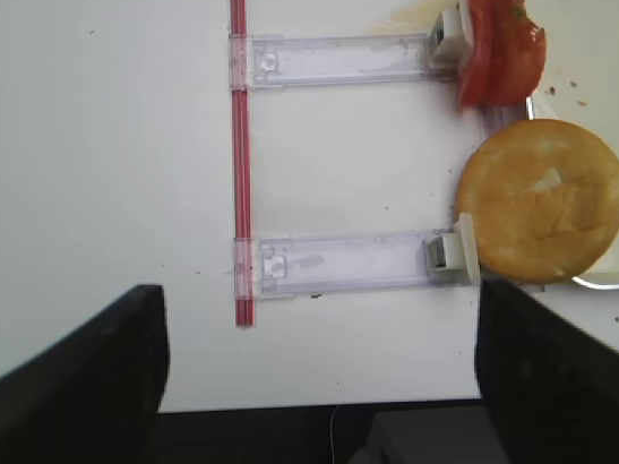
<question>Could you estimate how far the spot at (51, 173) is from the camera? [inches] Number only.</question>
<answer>14.3</answer>
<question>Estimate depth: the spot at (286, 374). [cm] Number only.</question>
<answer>34.4</answer>
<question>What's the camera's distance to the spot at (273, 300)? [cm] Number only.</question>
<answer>35.0</answer>
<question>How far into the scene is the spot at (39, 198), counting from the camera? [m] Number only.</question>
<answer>0.360</answer>
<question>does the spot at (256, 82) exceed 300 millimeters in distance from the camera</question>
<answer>yes</answer>
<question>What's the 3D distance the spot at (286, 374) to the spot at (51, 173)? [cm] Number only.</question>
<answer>19.8</answer>
